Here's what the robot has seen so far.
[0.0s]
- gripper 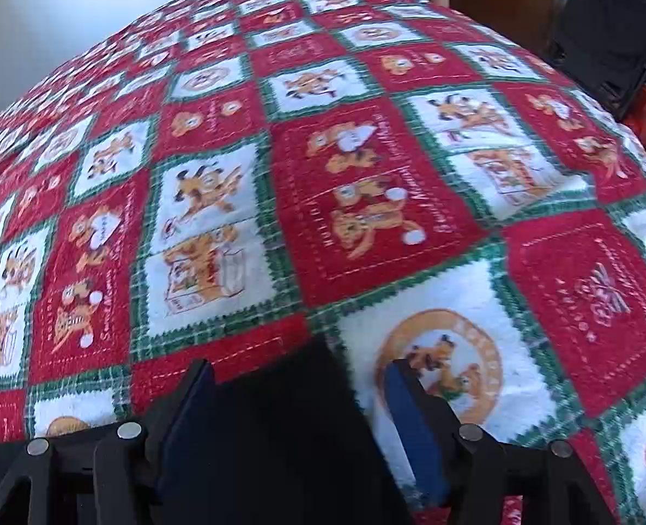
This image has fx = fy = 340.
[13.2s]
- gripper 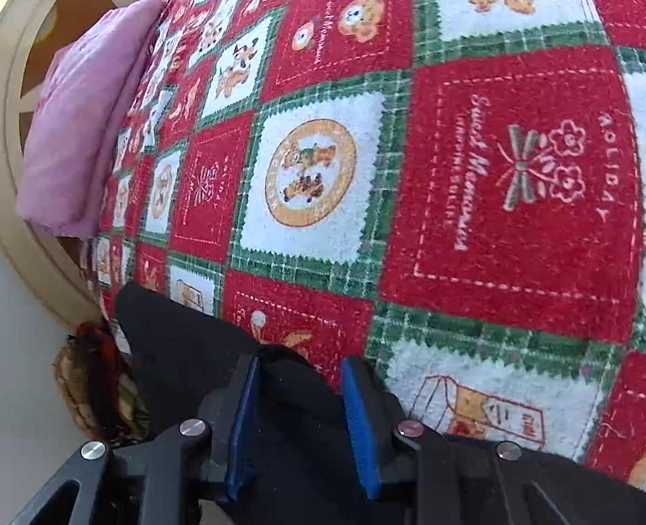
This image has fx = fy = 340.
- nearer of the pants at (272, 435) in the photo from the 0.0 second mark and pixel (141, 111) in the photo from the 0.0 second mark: the pants at (272, 435) in the photo from the 0.0 second mark
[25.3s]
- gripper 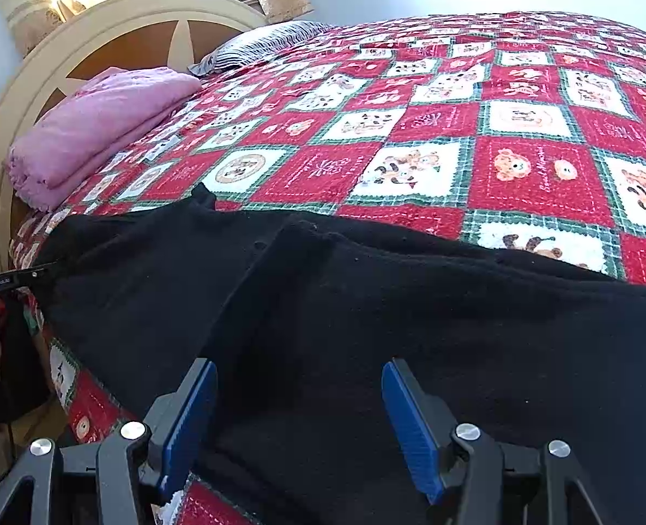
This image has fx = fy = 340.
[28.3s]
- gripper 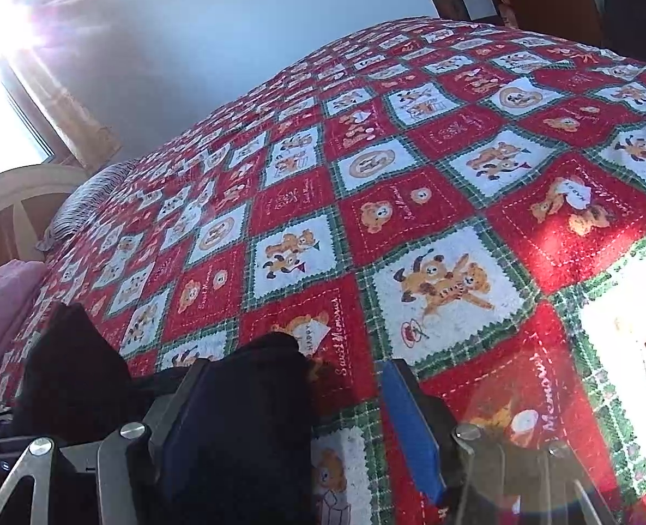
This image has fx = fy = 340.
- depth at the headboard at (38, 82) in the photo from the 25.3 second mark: 27.9 inches
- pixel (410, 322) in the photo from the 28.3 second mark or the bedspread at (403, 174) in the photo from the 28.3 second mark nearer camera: pixel (410, 322) in the photo from the 28.3 second mark
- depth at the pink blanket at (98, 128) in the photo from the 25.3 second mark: 25.1 inches
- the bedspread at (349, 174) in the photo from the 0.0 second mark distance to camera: 7.7 inches
